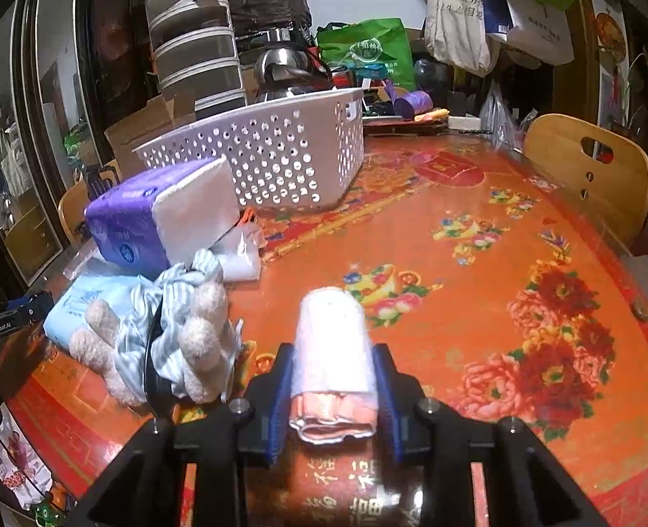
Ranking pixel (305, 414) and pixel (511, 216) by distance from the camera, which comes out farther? pixel (511, 216)
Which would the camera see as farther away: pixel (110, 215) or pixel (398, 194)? pixel (398, 194)
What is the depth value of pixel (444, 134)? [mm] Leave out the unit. 561
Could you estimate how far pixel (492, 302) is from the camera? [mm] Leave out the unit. 167
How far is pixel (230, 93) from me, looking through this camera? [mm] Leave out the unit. 627
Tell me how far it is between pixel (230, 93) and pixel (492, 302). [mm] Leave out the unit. 762
